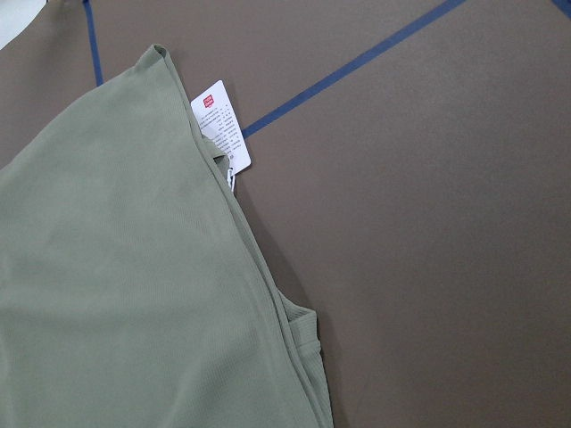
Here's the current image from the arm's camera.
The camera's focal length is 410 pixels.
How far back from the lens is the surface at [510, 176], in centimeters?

Around 25.9 cm.

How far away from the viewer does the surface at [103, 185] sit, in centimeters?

It's roughly 42.2 cm from the lens.

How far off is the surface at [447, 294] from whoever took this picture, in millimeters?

The camera is 253 mm from the surface at [447, 294].

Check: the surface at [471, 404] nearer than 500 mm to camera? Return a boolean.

True

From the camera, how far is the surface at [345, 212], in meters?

I'd say 0.299 m.

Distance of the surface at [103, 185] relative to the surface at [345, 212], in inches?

That's roughly 10.3 in.

